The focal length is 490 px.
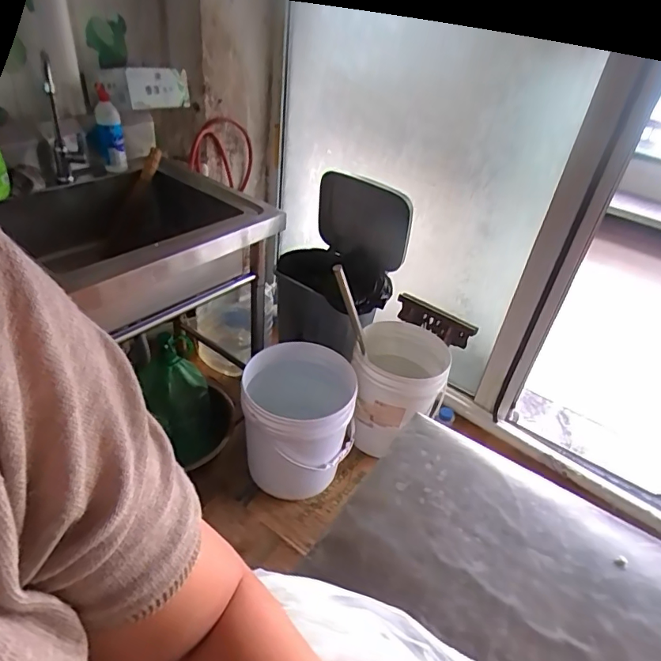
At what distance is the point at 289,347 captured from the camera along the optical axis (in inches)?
59.63

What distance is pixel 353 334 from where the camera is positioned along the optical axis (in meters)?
1.504

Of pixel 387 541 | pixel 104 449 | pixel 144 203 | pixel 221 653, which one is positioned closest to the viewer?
pixel 104 449

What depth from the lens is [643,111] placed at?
1039mm

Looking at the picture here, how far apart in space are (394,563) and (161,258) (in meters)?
0.824

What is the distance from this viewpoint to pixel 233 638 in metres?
0.269

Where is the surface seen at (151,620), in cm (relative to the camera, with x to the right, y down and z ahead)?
(-9.1, 14.7, 24.8)

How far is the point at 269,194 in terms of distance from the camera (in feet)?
6.549

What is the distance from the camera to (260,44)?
1.786m

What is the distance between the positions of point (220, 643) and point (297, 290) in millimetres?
1400

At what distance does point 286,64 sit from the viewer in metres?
1.821

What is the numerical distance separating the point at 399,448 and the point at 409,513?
0.115m

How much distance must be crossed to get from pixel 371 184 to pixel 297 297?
442mm

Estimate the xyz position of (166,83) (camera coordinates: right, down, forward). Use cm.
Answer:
(-46.5, -70.0, 138.3)

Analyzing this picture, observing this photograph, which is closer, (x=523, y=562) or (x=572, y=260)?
(x=523, y=562)

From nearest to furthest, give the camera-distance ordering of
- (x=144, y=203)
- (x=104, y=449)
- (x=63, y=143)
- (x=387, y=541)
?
(x=104, y=449) < (x=387, y=541) < (x=63, y=143) < (x=144, y=203)

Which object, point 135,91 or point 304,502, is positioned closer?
point 135,91

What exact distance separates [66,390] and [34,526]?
0.052 metres

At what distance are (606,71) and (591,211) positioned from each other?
35.4 cm

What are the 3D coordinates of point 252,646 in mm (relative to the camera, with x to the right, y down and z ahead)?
(-43, 174, 269)

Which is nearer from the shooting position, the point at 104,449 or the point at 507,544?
the point at 104,449

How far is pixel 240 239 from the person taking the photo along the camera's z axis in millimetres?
1329

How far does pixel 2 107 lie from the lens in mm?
1275
